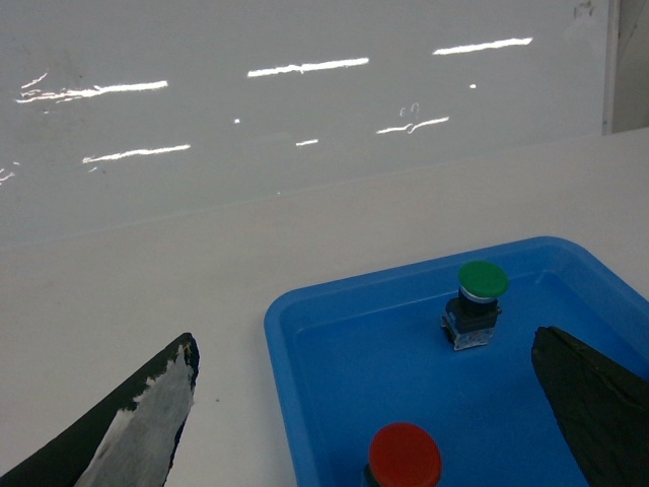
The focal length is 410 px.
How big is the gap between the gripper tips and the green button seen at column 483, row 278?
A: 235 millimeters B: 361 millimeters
A
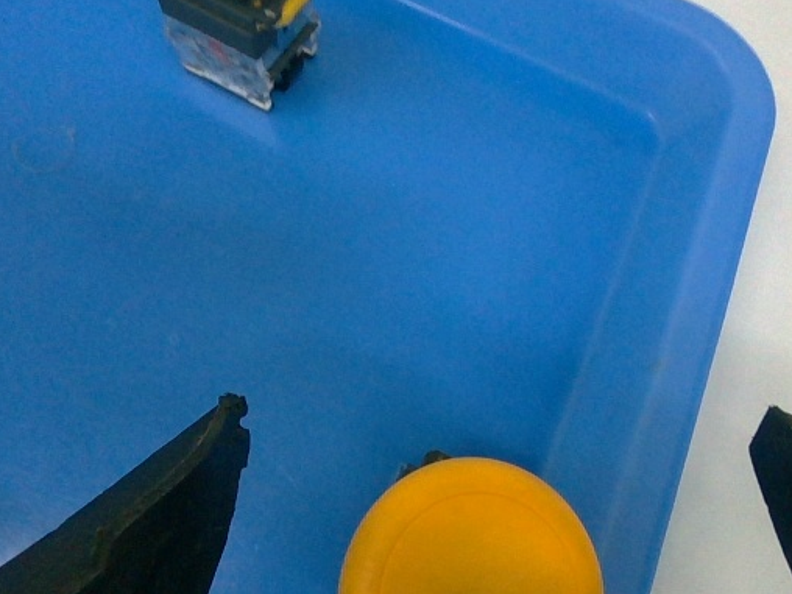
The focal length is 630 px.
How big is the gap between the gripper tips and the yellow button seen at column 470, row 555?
21 millimeters
